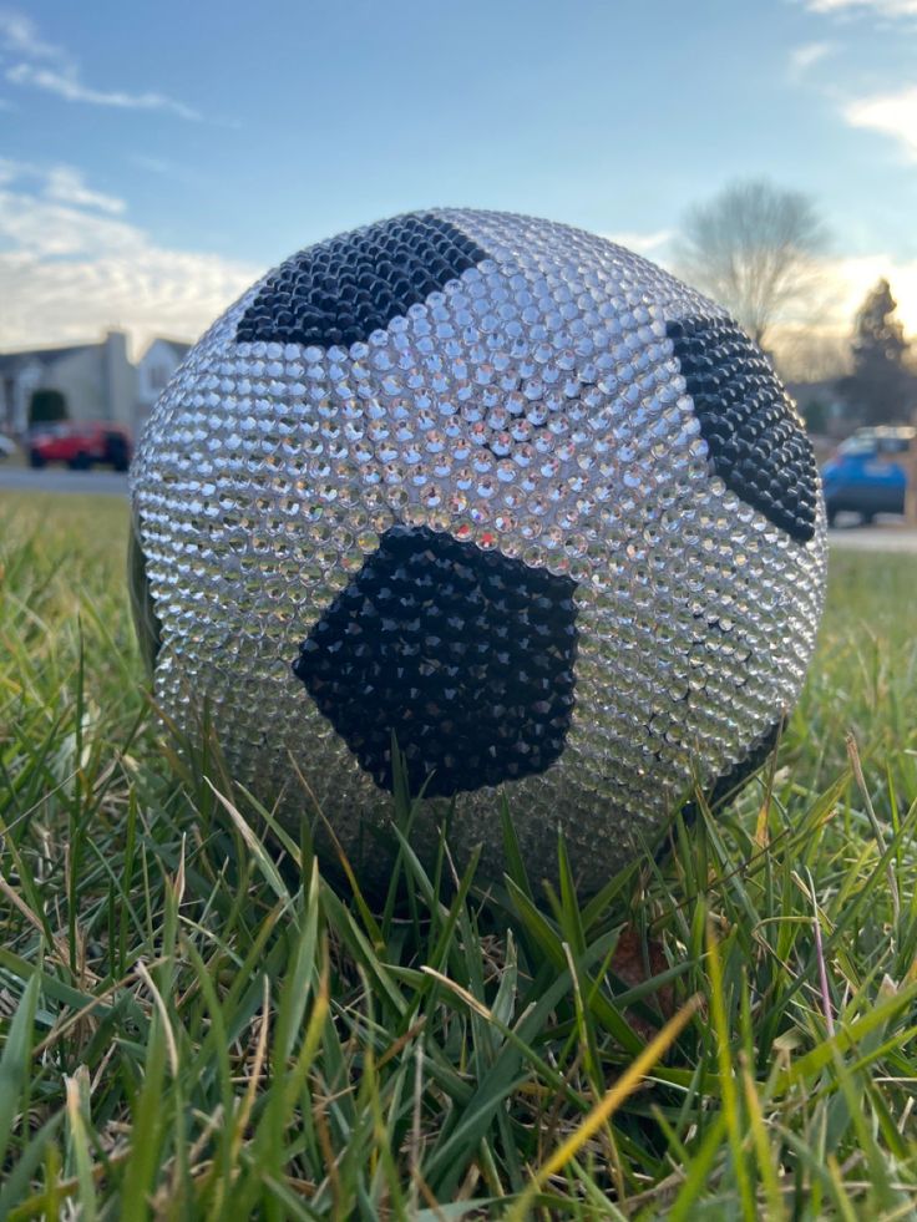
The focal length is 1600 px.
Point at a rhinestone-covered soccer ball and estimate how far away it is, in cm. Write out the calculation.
Location: (481, 538)
Edge pixels: (137, 454), (815, 628)
Apparent size = √((815 − 137)² + (628 − 454)²) = 700 px
True size ≈ 22.0 cm
Depth = focal length × true size ÷ apparent size = 1600 × 22.0 ÷ 700 = 50.3 cm
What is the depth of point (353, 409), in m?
0.50
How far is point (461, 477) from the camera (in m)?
0.50
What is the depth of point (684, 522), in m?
0.50
